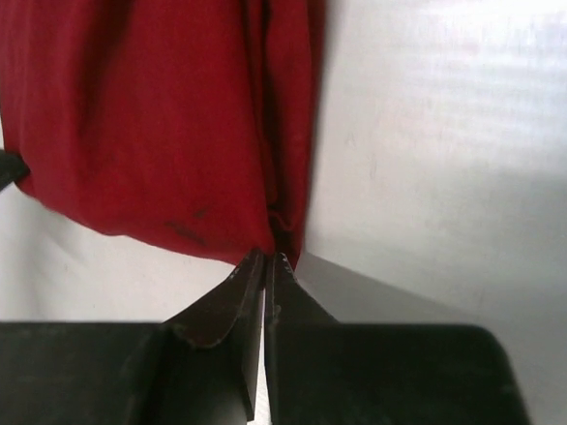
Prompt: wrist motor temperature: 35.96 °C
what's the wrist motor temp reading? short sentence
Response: The wrist motor temperature reads 35.96 °C.

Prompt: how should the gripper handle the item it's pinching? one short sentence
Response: Keep a light but firm pinch on the edge and move slowly so the fabric doesn't slip or bunch up.

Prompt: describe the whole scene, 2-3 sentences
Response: Black gripper fingers at the bottom of the view are closed on the lower corner of a red cloth. The cloth hangs in folds across the upper left, and a small dark object touches it at the left edge. The background is a plain pale surface with soft shadows.

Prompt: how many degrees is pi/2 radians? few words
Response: 90 degrees

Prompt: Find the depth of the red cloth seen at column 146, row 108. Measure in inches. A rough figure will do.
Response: 7 inches.

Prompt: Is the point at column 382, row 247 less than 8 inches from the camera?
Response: Yes.

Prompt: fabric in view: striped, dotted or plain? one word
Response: Plain

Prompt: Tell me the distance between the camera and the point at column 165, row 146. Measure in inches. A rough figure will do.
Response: 7 inches.

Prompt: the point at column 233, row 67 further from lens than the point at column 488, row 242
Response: Yes.

